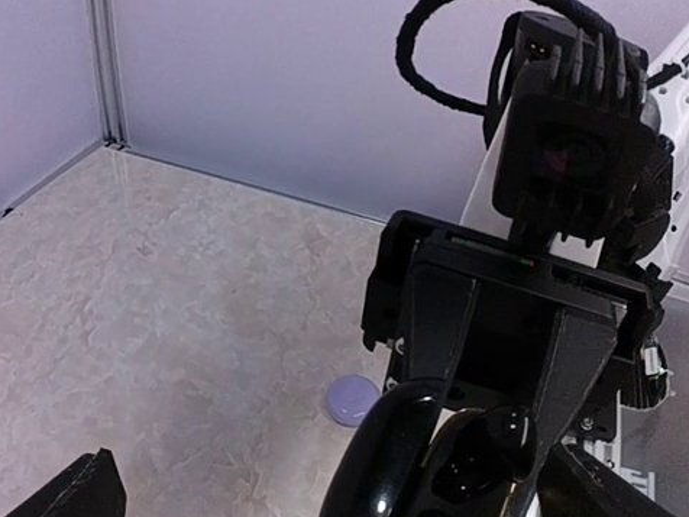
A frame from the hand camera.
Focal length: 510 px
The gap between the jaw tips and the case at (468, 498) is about 0.03 metres.
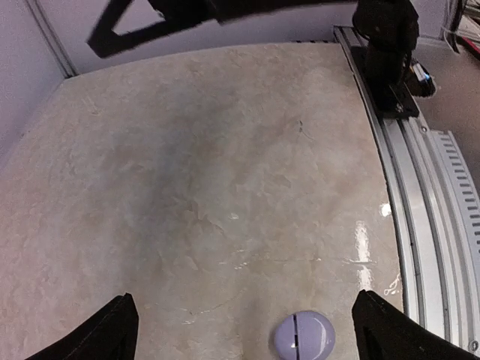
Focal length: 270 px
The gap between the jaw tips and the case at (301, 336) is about 0.13 metres.
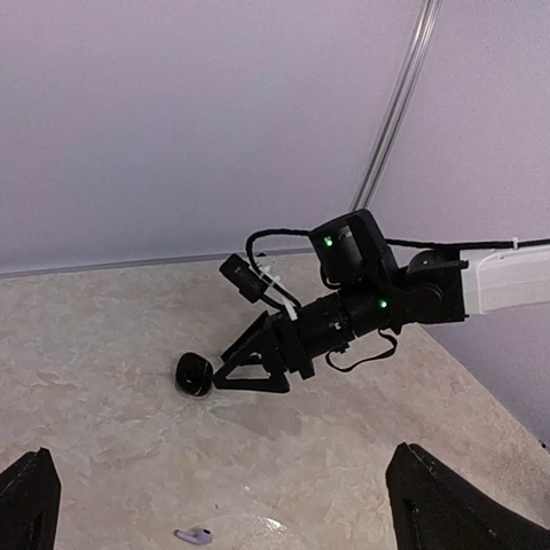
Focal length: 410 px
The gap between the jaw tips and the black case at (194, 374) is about 0.37 metres.
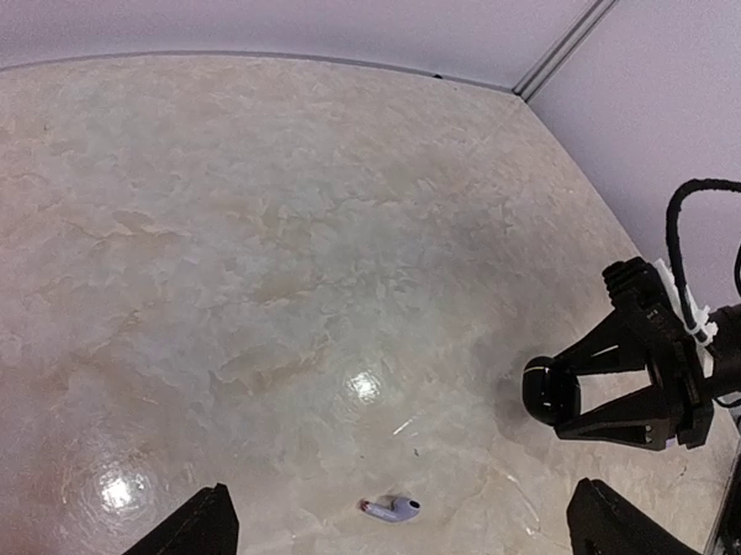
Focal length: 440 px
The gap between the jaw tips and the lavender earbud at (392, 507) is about 0.15 metres.
